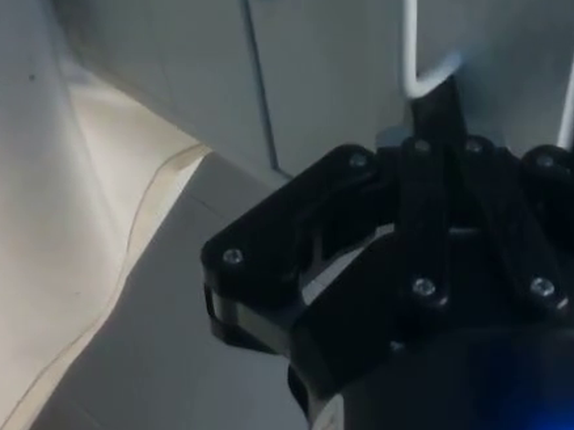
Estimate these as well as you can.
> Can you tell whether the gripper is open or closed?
Not with confidence, because its fingertips are not clearly visible from this angle.
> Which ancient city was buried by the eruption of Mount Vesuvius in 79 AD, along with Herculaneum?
Pompeii
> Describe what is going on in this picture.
A dark mechanical gripper with visible screws is close to a pale grey panelled surface that has a thin white bent bar on it. Pale cloth hangs on the left, and a grey surface shows below it. The picture is dim and a little blurry.
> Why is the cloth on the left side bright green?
The cloth on the left isn't green; it is a pale, off-white colour.
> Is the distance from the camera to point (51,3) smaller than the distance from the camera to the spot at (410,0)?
no
